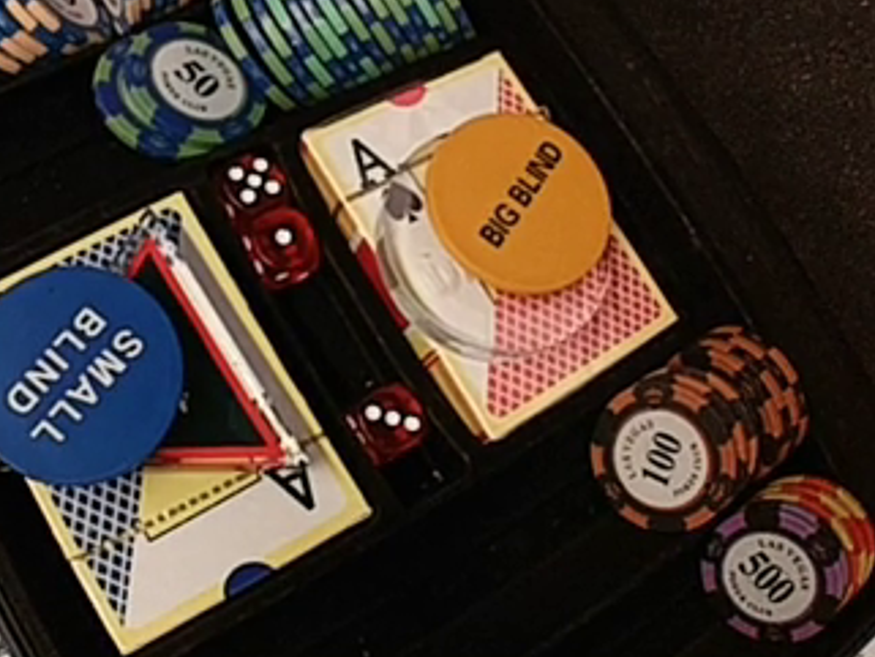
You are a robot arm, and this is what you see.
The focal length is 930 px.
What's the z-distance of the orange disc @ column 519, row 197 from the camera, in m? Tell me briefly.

The range from the camera to the orange disc @ column 519, row 197 is 0.224 m.

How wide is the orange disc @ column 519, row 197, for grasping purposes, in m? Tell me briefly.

The real-world width of the orange disc @ column 519, row 197 is close to 0.048 m.

